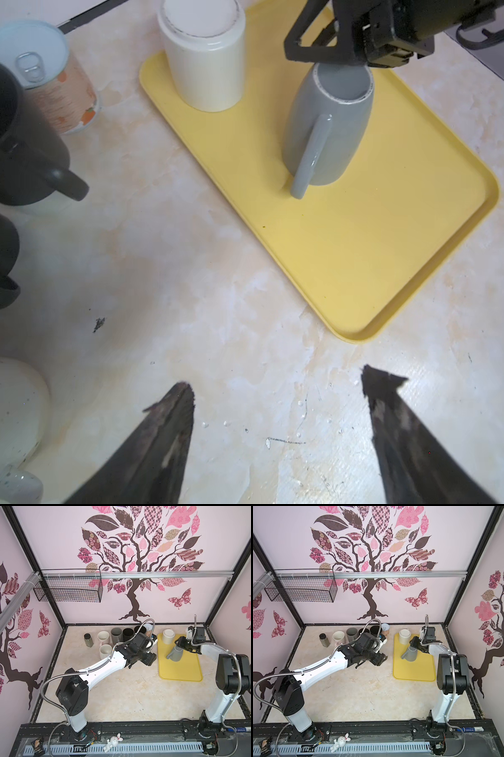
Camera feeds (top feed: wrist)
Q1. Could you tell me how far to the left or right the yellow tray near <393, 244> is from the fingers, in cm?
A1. right 13.0 centimetres

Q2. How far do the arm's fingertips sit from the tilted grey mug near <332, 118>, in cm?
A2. around 21.1 centimetres

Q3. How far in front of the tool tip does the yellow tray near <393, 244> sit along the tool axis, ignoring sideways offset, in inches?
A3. around 8.3 inches

